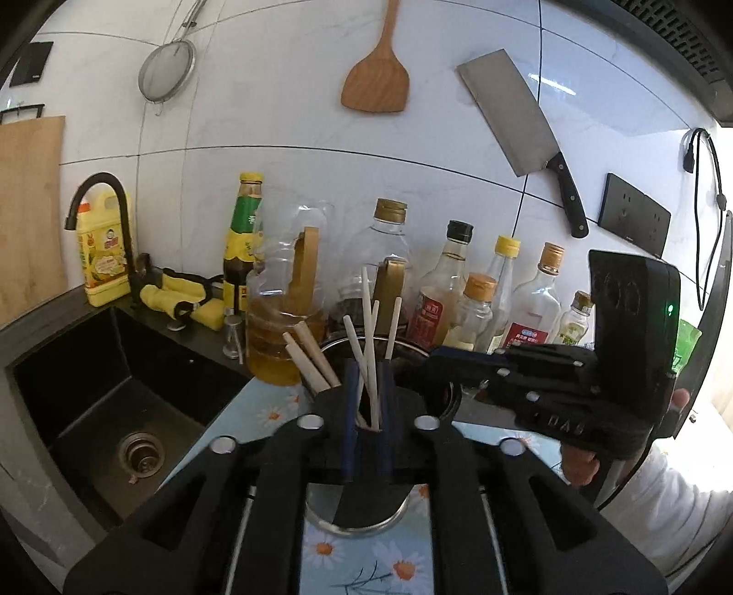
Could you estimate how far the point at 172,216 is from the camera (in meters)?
0.478

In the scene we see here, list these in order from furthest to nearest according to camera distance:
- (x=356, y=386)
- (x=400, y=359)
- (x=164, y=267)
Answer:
1. (x=164, y=267)
2. (x=400, y=359)
3. (x=356, y=386)

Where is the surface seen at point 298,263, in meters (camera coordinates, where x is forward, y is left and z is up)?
(0.310, 0.076, 0.038)

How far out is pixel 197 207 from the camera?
1.495ft

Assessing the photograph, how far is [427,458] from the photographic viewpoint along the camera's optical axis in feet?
0.225

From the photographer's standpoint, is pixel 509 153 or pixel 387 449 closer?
pixel 387 449

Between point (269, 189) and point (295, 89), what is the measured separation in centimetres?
17.2

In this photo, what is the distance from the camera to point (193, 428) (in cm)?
43.4

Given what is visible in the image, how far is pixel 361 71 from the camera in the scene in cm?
30.6

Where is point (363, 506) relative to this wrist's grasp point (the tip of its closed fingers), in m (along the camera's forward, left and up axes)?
(0.039, 0.002, -0.122)

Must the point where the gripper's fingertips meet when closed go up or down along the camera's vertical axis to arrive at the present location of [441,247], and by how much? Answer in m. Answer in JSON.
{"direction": "up", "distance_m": 0.107}

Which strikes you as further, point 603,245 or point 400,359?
point 603,245

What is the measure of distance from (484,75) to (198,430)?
29.85 inches

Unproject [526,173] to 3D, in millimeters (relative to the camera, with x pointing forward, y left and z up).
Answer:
(316, -220, 171)

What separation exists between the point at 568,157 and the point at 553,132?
4.2 centimetres

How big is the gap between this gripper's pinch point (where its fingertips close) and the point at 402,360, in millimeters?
91

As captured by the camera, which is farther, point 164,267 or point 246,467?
point 164,267

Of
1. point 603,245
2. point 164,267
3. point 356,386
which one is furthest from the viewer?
point 164,267

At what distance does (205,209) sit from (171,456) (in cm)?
46.8

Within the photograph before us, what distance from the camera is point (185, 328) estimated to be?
426mm

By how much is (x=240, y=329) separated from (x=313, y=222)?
19.4 cm

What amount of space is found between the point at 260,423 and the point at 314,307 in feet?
0.514

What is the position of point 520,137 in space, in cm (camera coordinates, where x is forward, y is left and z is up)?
(29.4, -20.9, 21.7)

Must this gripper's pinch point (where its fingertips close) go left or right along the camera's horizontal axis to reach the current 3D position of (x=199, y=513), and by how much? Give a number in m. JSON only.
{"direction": "left", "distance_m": 0.037}

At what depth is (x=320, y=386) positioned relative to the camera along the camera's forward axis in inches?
5.88

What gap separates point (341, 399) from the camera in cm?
9.3

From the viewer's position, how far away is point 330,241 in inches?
16.41
